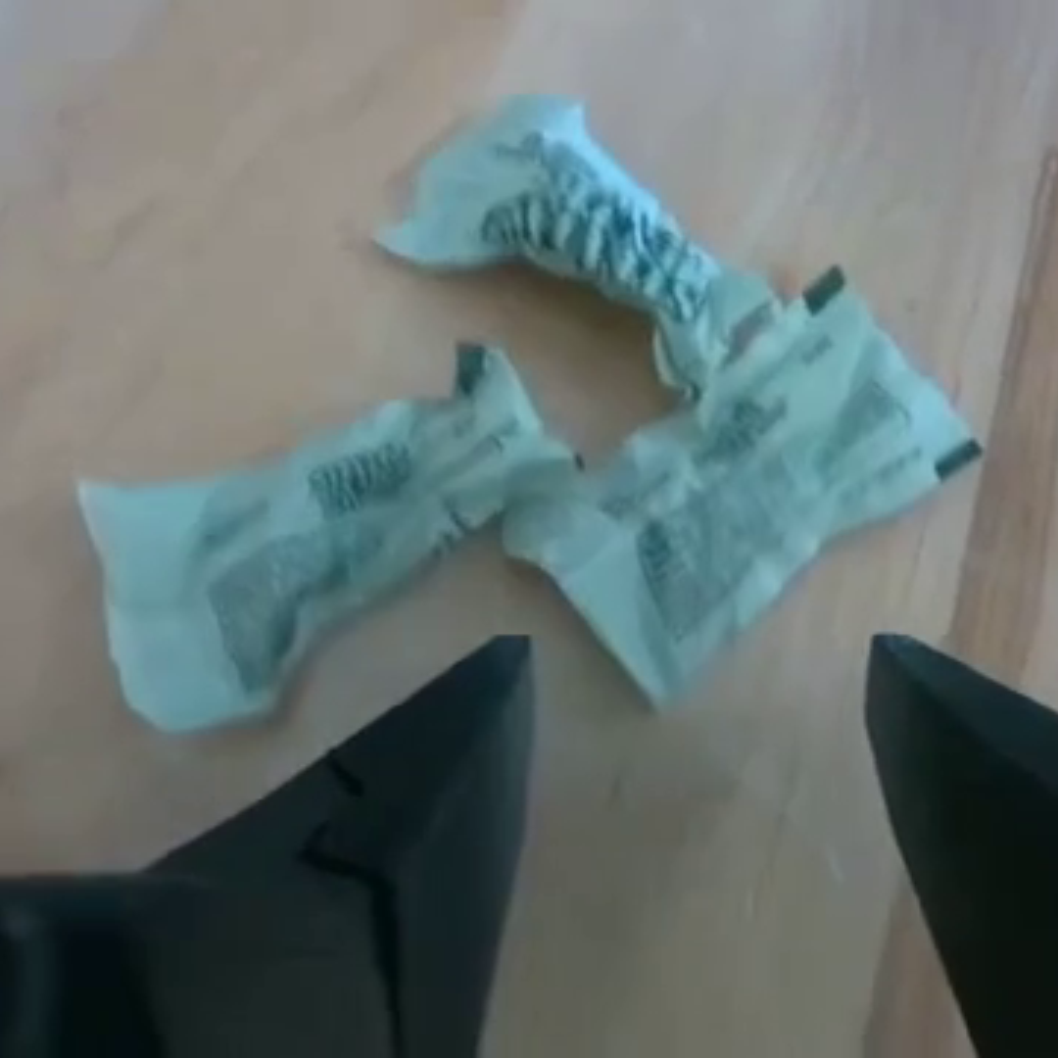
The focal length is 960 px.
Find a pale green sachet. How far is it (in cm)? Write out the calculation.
Location: (248, 553)
Edges: (108, 621), (572, 455)
Size in pixels = sqrt((572 - 108)**2 + (621 - 455)**2) = 493 px
Actual size ~ 5.5 cm
Depth = focal length * actual size / size in pixels = 960 * 5.5 / 493 = 10.7 cm
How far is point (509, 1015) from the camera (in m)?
0.10
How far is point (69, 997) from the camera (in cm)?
3.6
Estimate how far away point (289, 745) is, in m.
0.11
